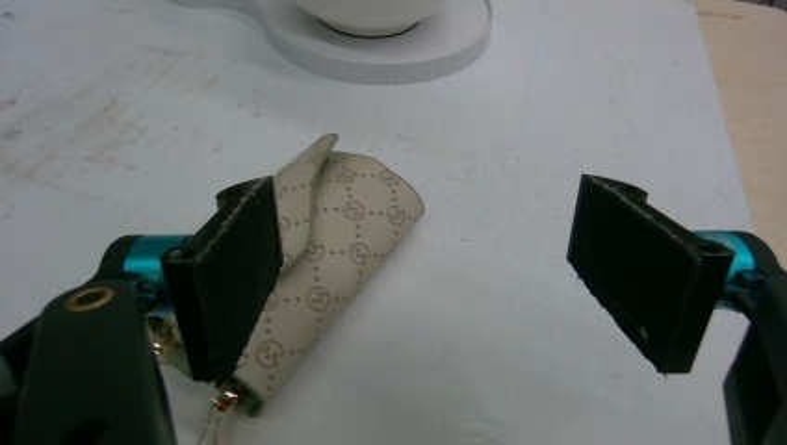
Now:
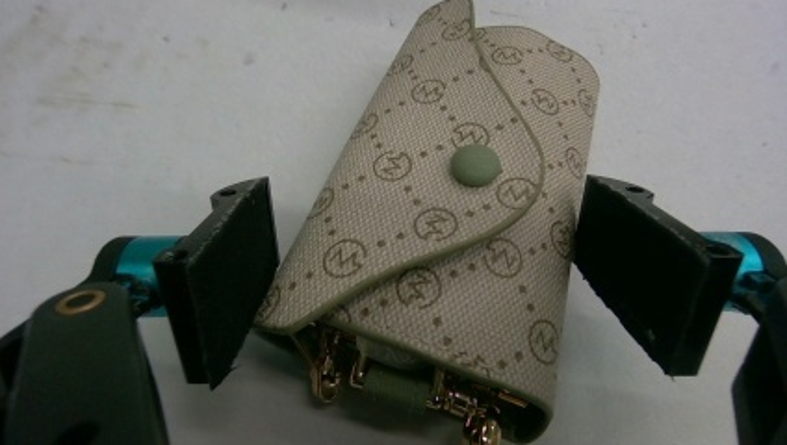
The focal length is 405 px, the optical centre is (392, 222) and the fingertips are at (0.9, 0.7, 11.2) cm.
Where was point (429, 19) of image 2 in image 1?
[314, 145]
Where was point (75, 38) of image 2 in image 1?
[124, 121]
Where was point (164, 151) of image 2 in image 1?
[141, 200]
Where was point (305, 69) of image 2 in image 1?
[249, 160]
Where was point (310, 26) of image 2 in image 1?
[267, 131]
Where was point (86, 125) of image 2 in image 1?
[106, 176]
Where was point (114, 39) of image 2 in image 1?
[145, 125]
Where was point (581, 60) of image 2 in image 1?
[406, 185]
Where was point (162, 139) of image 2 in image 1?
[143, 193]
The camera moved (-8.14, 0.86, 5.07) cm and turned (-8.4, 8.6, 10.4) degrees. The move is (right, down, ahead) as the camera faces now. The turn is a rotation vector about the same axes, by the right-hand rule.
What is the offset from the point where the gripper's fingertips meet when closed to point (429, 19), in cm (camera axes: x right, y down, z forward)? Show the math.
Match in image 1: (314, 145)
Lens distortion: small
Corrected for the turn = (314, 145) rotated by (8.4, -8.6, -10.4) degrees = (225, 99)
Disparity in x = 225 - 429 = -204 px
Pixels from centre = 225 - 392 = -167 px
Depth = (focal length * move right - pixels from centre * move ahead) / disparity = (405 * (-8.14) - (-167) * 5.07) / (-204) = (-3296.7 - (-846.69)) / (-204) = -2450.01 / (-204) = 12.0 cm
Right of the camera = (x - centre x) * depth / focal length = (429 - 392) * 12.0 / 405 = 1.1 cm
Down from the camera = (y - centre y) * depth / focal length = (19 - 222) * 12.0 / 405 = -6.0 cm
Offset = (right, down, depth) - fingertips = (1.1, -6.0, 12.0) - (0.9, 0.7, 11.2) = (0.2, -6.7, 0.8) cm
Between the fingers? no
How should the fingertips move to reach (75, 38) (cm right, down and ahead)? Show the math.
Match in image 1: (124, 121)
Lens distortion: small
Corrected for the turn = (124, 121) rotated by (8.4, -8.6, -10.4) degrees = (-12, 104)
Disparity in x = -12 - 75 = -87 px
Pixels from centre = -12 - 392 = -404 px
Depth = (focal length * move right - pixels from centre * move ahead) / disparity = (405 * (-8.14) - (-404) * 5.07) / (-87) = (-3296.7 - (-2048.28)) / (-87) = -1248.42 / (-87) = 14.3 cm
Right of the camera = (x - centre x) * depth / focal length = (75 - 392) * 14.3 / 405 = -11.2 cm
Down from the camera = (y - centre y) * depth / focal length = (38 - 222) * 14.3 / 405 = -6.5 cm
Offset = (right, down, depth) - fingertips = (-11.2, -6.5, 14.3) - (0.9, 0.7, 11.2) = (-12.1, -7.2, 3.1) cm
Between the fingers? no
